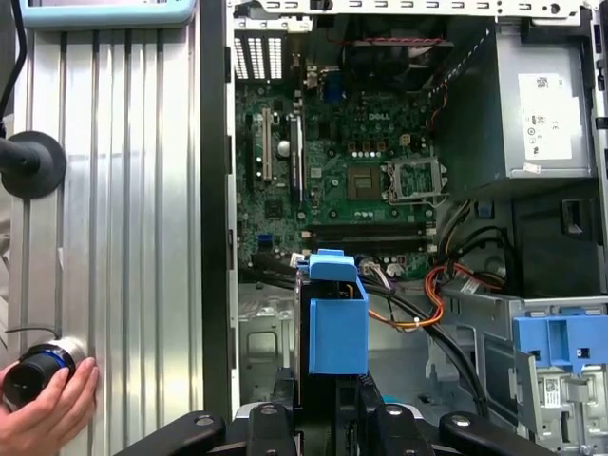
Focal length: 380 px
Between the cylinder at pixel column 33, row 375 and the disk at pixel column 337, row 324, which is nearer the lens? Looks like the disk.
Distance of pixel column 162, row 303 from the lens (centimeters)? Roughly 45.2 cm from the viewpoint.
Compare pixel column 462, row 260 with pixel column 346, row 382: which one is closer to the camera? It's pixel column 346, row 382.
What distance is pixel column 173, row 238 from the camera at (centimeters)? It's about 45.8 cm away.
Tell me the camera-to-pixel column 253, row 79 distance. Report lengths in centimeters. It's about 45.1 cm away.
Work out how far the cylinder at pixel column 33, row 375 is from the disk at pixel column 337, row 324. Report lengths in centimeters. It comes to 41.8 cm.
